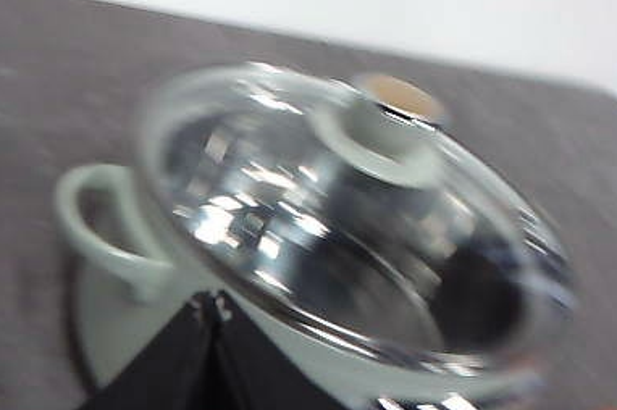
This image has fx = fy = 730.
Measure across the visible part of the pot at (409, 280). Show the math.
Actual size ≈ 25.8 cm
Opposite edges: (58, 189), (572, 302)
Size in pixels = sqrt((572 - 58)^2 + (302 - 189)^2) = 526 px
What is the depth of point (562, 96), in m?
1.111
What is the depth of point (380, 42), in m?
1.009
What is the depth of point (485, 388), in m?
0.303
